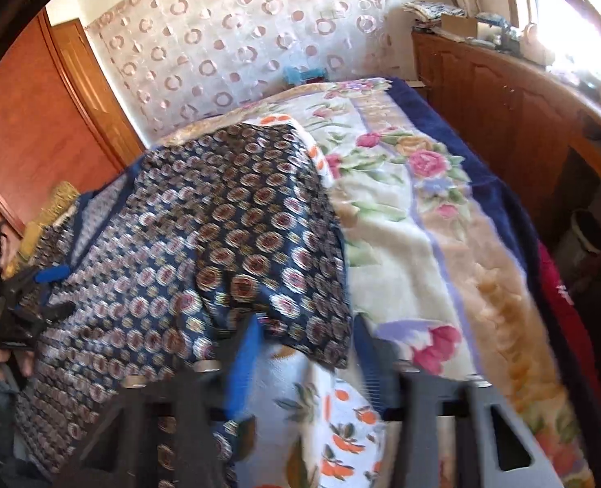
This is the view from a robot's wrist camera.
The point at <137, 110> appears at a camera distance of 161.5 centimeters.
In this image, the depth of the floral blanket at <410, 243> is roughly 42.3 centimeters.
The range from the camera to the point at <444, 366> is 28.0 centimeters.
